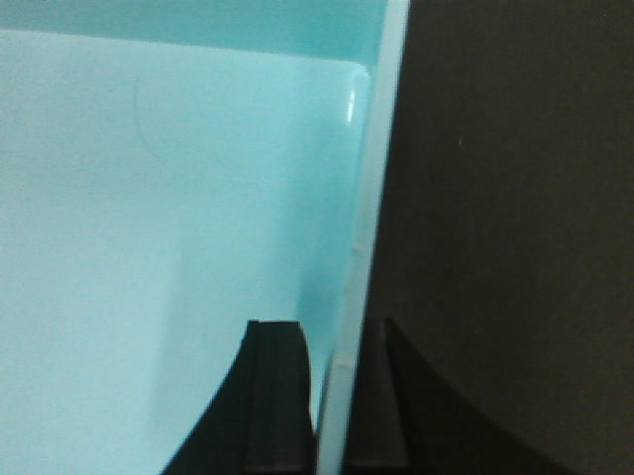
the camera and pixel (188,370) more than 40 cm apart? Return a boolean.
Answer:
False
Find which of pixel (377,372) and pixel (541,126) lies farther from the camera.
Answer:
I think pixel (541,126).
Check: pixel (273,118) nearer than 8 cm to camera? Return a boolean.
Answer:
False
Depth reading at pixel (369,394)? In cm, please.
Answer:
Its depth is about 8.6 cm.
